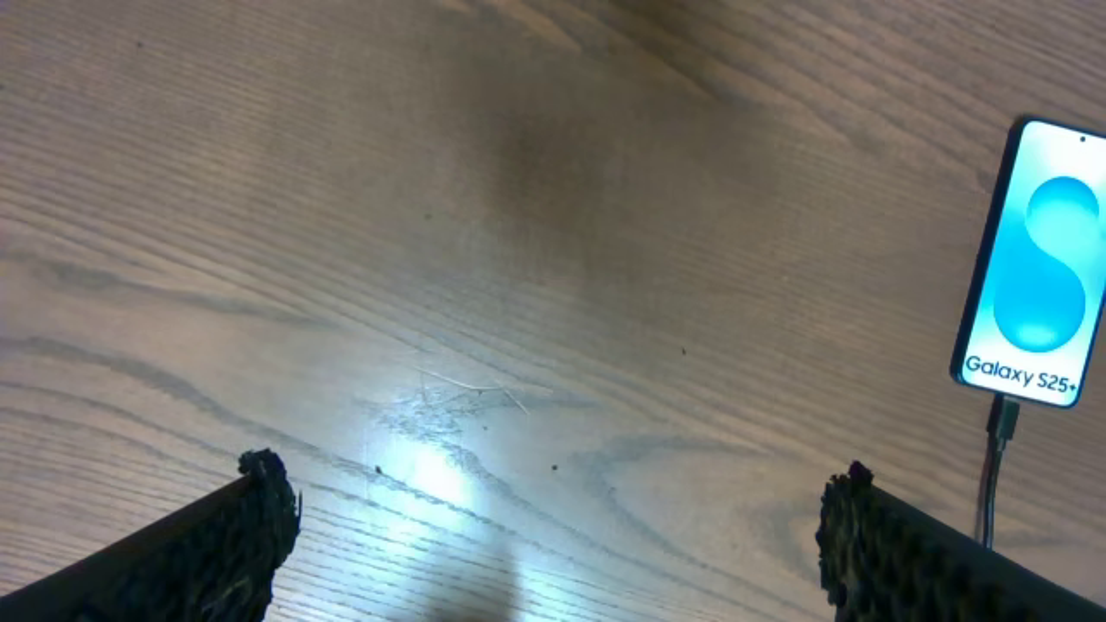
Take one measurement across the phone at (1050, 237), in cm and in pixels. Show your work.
Actual span ≈ 15.7 cm
Edge pixels: (1012, 393), (1078, 129)
Span in the image = sqrt((1078 - 1012)^2 + (393 - 129)^2) = 272 px
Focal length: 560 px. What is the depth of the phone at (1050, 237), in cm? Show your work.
Depth = focal length * actual span / span in the image = 560 * 15.7 / 272 = 32.3 cm
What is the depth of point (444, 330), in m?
0.303
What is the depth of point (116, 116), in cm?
28.6
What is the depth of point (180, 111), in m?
0.289
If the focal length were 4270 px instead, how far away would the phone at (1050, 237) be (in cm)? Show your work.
Depth = focal length * actual span / span in the image = 4270 * 15.7 / 272 = 246.5 cm
